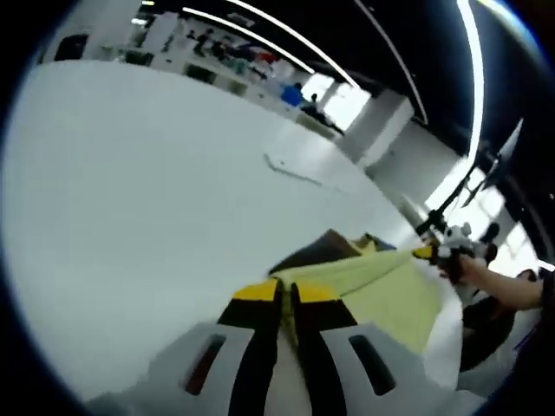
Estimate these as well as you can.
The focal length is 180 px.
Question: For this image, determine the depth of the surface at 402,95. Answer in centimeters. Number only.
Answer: 302.2

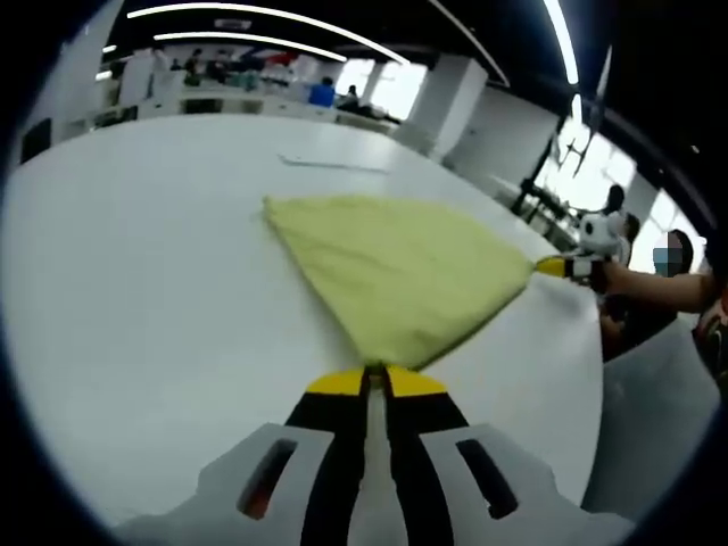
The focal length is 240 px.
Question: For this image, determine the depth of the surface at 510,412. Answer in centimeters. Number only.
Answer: 13.2

